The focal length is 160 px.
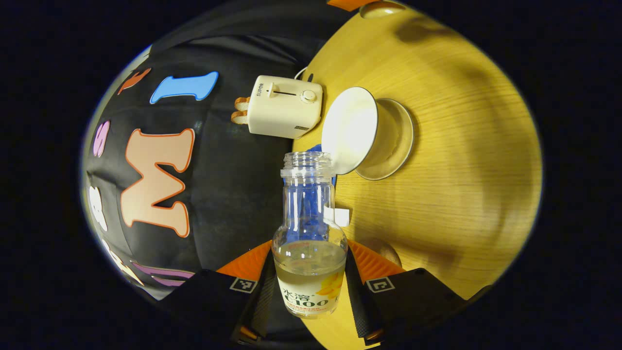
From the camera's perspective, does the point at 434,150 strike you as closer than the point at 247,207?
Yes

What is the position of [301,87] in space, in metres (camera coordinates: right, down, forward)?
(-0.021, -0.231, 0.293)

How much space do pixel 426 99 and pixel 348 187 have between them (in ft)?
0.605

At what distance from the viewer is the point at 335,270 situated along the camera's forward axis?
92mm

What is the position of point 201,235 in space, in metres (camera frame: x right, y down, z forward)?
(-0.359, 0.214, 0.389)

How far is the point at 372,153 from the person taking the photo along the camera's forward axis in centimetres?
13.8

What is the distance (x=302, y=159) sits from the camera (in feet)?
0.332

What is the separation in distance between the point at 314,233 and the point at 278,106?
0.291 m

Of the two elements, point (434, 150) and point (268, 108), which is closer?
point (434, 150)

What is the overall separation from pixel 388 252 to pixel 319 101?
346mm

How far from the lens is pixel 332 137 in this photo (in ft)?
0.569

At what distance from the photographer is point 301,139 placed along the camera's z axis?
0.475m

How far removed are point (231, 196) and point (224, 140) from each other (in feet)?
0.663

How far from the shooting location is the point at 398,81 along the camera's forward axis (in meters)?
0.134

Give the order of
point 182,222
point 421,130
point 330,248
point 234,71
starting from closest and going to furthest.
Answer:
point 330,248 → point 421,130 → point 182,222 → point 234,71

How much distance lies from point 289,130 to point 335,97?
152mm

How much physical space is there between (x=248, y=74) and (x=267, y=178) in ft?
1.570

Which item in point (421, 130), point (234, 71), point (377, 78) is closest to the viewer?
point (421, 130)

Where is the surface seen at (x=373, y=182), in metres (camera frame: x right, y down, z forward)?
(0.083, 0.006, 0.192)

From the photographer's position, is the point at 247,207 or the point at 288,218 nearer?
the point at 288,218

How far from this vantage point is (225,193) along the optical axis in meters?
0.431

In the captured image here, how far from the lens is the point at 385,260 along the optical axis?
87 mm

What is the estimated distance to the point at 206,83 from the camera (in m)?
0.376
